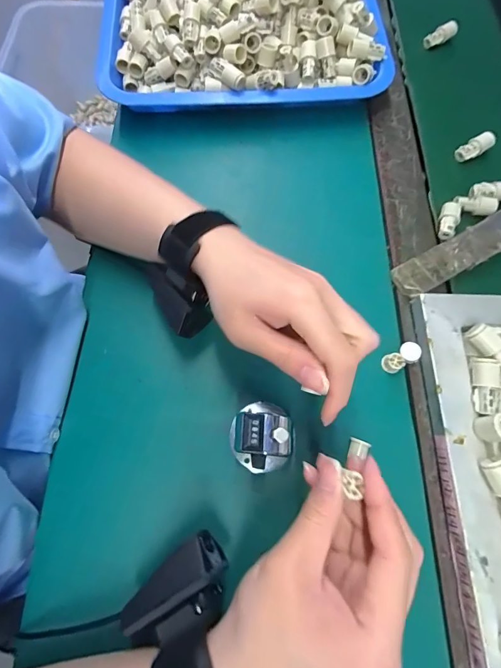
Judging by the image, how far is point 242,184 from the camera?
16.56 inches

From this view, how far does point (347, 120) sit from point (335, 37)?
0.295ft

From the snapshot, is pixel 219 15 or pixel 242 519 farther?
pixel 219 15

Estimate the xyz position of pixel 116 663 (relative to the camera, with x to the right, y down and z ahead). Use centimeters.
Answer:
(-8.5, 20.2, 25.7)

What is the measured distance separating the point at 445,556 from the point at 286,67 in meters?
0.482

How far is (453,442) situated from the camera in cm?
31.0

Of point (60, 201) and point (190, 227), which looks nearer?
point (190, 227)

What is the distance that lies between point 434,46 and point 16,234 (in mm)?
577

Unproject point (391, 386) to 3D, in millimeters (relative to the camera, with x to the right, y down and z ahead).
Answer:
(124, 43, 349)

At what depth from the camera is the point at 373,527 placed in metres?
0.216

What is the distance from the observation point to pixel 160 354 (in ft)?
1.177

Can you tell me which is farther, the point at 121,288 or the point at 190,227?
the point at 121,288

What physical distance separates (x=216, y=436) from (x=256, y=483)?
0.053 m

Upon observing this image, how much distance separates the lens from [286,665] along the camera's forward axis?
0.195 metres

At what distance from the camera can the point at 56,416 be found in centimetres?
31.9

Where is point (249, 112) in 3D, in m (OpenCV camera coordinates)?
(-0.002, -0.271, 0.423)

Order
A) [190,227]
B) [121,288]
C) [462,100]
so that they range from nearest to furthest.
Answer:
[190,227] → [121,288] → [462,100]

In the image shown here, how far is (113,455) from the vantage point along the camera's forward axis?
33.5 cm

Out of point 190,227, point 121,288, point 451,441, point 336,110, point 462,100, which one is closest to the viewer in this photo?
point 190,227

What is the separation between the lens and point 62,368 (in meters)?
0.320

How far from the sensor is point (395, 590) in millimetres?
202

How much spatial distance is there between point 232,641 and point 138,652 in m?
0.084

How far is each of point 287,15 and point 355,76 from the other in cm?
10.2
